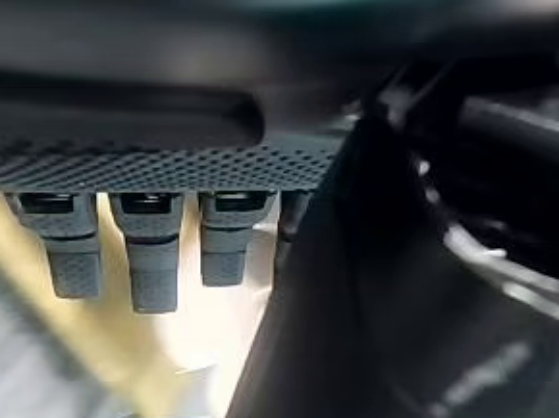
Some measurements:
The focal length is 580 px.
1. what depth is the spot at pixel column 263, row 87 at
Roughly 6.2 cm
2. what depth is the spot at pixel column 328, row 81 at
Roughly 6.2 cm
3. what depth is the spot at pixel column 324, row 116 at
Roughly 6.8 cm
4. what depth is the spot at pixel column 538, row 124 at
Roughly 6.0 cm
